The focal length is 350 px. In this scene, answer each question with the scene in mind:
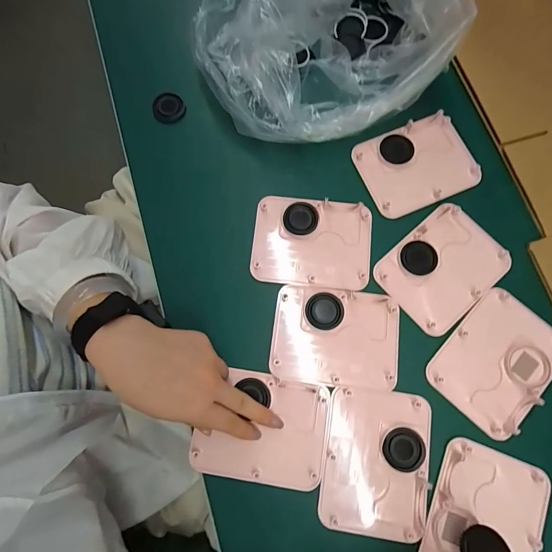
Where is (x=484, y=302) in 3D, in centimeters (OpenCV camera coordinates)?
(21.6, 2.8, 35.9)

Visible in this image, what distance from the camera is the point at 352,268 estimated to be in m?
0.37

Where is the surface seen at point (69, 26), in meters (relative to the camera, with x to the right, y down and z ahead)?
(-0.936, -1.129, 1.570)

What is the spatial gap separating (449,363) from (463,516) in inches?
5.29

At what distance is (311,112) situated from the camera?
387 millimetres

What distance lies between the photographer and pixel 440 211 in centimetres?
38.0

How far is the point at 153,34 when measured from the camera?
0.48m

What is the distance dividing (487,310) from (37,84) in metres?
2.13

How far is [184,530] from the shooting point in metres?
0.45

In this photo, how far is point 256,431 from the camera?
330mm

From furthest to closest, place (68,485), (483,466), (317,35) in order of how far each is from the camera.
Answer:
(317,35)
(483,466)
(68,485)

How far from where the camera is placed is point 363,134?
1.315 feet

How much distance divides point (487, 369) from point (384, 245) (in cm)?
16.0

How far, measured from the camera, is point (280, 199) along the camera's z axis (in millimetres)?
388

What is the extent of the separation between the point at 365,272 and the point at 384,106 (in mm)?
174

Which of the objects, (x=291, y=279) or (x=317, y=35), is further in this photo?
(x=317, y=35)

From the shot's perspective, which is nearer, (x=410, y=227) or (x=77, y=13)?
(x=410, y=227)

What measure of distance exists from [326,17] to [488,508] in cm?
56.5

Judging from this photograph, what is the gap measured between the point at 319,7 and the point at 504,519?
0.58 meters

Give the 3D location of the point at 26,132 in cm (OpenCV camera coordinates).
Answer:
(-123.3, -70.8, 171.7)

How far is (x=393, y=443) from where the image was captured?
0.33 m

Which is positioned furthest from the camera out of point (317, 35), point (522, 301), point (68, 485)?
point (317, 35)
